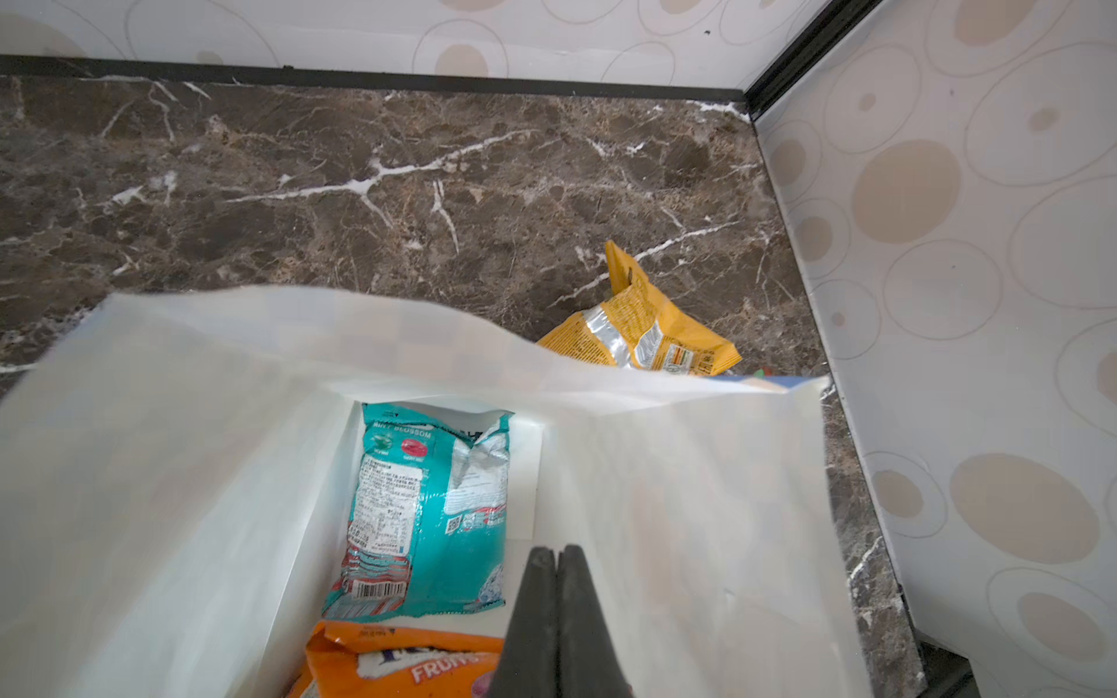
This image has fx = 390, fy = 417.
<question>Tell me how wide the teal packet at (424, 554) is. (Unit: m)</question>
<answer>roughly 0.11 m</answer>
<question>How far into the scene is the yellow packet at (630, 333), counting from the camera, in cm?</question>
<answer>That's 33 cm.</answer>
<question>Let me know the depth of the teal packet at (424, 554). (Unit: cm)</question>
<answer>28 cm, roughly.</answer>
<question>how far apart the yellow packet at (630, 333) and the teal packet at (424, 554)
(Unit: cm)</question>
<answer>~22 cm</answer>
